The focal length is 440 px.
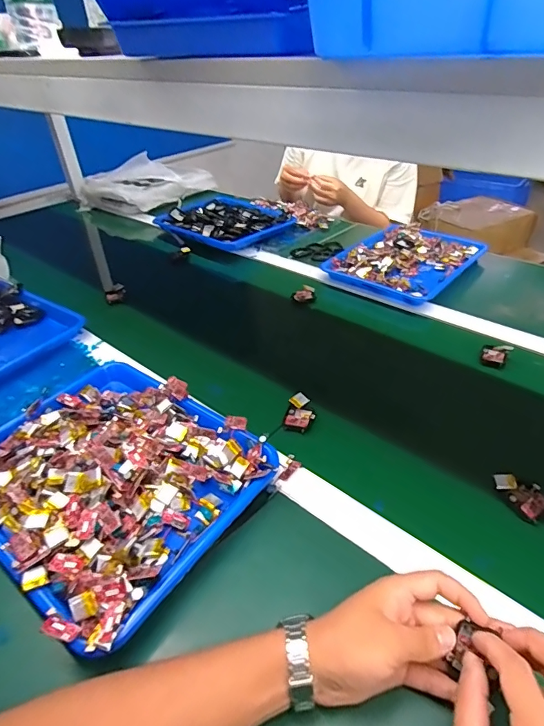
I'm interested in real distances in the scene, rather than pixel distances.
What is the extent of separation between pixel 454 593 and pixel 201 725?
0.200 m

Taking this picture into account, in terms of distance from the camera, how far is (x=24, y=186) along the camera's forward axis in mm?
1947

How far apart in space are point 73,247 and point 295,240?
76.7 centimetres

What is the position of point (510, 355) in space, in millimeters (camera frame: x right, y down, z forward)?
(360, -14, 640)

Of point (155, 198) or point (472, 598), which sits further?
point (155, 198)

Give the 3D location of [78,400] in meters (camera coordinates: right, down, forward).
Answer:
(-0.259, 0.046, 0.624)

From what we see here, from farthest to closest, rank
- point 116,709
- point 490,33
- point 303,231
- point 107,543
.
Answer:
point 303,231 → point 107,543 → point 116,709 → point 490,33

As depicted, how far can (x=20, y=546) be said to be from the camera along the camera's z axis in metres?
0.447

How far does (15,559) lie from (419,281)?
2.379 feet

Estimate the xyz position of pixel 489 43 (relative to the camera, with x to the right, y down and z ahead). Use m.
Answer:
(0.106, -0.156, 0.195)

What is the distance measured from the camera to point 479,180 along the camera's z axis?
2458 millimetres

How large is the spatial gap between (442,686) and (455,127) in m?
0.393

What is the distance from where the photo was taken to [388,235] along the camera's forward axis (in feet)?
3.191

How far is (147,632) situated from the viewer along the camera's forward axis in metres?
0.425

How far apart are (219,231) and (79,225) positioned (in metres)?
0.652

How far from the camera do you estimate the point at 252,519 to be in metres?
0.494

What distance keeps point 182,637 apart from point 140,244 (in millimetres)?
1019

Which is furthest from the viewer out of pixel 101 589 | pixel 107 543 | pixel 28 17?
pixel 28 17

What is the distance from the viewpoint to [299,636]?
345 mm

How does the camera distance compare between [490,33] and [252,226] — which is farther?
[252,226]

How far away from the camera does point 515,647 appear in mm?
308

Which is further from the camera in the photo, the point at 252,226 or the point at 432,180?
the point at 432,180

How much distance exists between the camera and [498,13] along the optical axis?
18.6 cm
